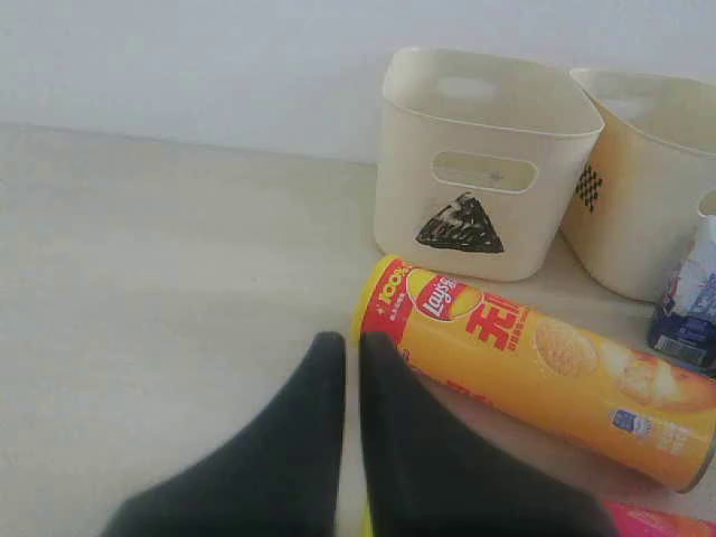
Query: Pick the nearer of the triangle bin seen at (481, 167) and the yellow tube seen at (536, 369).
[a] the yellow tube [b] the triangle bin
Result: [a]
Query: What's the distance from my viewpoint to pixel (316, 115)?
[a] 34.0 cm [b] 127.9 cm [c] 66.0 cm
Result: [c]
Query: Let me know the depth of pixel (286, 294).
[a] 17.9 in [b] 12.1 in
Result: [a]
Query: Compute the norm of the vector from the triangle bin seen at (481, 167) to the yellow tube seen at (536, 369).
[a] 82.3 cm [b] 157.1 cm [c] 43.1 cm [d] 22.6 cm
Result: [d]
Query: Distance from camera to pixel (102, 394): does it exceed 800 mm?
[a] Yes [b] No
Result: [b]
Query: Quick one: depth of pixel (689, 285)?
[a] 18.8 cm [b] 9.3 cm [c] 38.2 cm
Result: [c]
